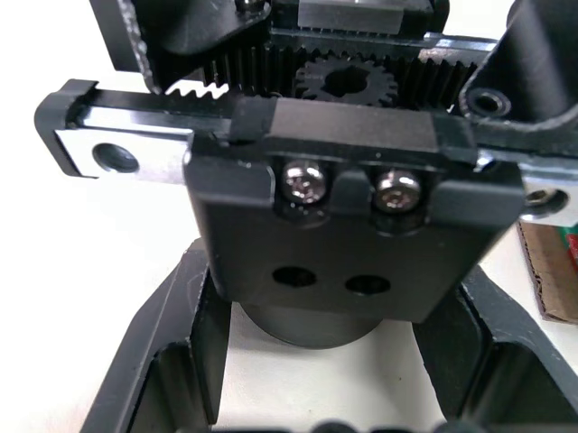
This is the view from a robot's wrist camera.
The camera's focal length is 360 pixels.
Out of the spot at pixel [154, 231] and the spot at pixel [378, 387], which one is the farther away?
The more distant is the spot at pixel [154, 231].
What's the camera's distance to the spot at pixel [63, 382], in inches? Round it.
Its depth is about 3 inches.
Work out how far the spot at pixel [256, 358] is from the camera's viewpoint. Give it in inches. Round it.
Looks like 4 inches.
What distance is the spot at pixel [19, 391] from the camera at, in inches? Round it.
Roughly 3 inches.
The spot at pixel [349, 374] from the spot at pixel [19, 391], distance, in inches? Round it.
Estimated: 3 inches.
